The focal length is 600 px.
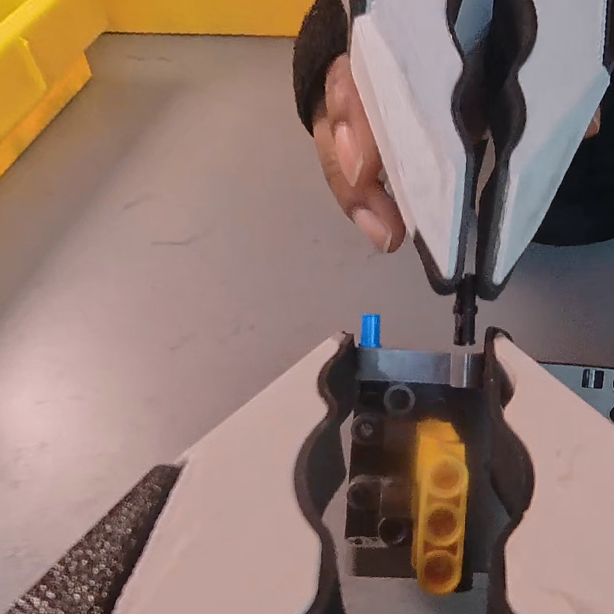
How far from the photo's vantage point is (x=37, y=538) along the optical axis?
0.674 feet

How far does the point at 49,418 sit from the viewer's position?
0.781ft

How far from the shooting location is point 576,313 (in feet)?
0.758

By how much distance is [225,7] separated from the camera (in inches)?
15.67

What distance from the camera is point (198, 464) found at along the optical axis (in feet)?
0.319

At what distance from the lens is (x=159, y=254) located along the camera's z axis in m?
0.290

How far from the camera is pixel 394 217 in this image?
0.184m

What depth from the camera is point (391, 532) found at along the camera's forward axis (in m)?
0.127

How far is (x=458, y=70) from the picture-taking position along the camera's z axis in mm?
145
